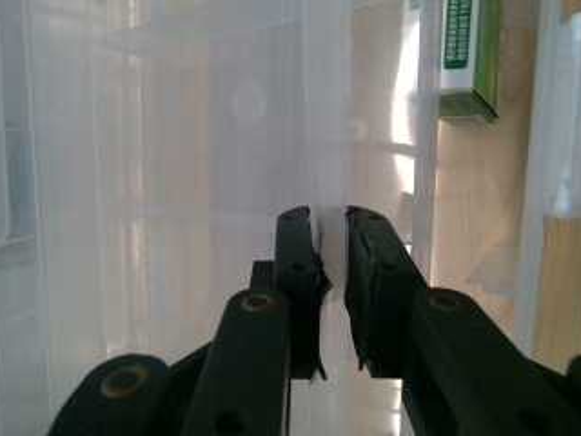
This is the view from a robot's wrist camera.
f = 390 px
1. Report the depth value at point (371, 297).
(A) 41 mm
(B) 151 mm
(C) 78 mm
C
2. How much depth separates point (111, 411) from point (465, 291)?
(A) 984 mm
(B) 567 mm
(C) 189 mm
(D) 327 mm
C
3. farther from camera: point (146, 406) than point (571, 109)?
(A) No
(B) Yes
A
4. If I'm looking through this camera, how far away is point (380, 346)?
(A) 79 mm
(B) 129 mm
A
5. Tell me the distance between point (465, 291) and point (146, 406).
(A) 227 mm
(B) 460 mm
A
6. How far is it from point (371, 297) over to point (380, 346)?
10 mm.
